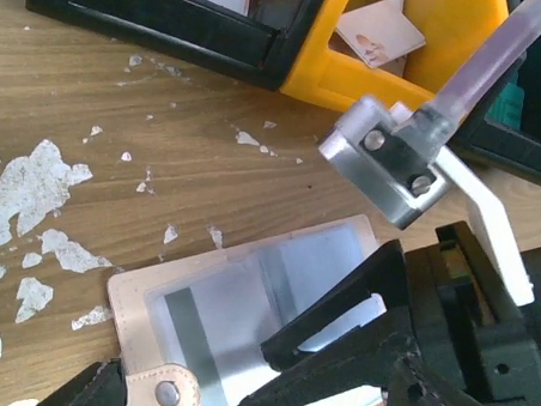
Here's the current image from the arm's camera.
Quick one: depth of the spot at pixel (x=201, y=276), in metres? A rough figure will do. 0.22 metres
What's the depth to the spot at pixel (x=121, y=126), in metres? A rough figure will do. 0.22 metres
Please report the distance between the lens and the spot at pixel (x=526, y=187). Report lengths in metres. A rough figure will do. 0.39 metres
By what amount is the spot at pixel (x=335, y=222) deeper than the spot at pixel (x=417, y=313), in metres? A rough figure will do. 0.14 metres
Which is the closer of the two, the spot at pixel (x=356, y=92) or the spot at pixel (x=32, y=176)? the spot at pixel (x=32, y=176)
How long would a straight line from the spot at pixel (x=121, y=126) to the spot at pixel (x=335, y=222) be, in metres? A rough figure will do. 0.13 metres
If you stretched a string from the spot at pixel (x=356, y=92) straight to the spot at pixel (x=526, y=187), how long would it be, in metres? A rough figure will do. 0.22 metres
